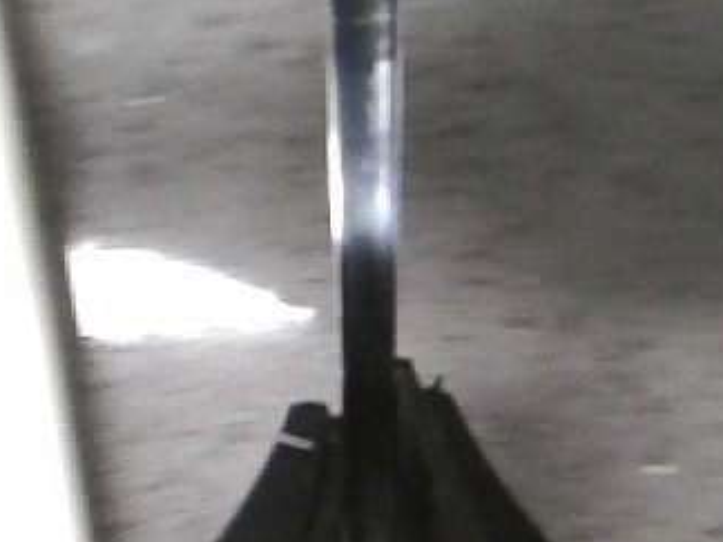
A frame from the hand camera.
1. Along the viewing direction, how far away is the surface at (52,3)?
It's roughly 17.9 centimeters from the lens.
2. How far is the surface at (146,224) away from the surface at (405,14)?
Straight line: 5.7 centimeters.
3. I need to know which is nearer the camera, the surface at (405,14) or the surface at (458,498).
Going with the surface at (458,498).
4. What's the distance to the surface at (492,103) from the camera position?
Estimated at 18.4 centimeters.
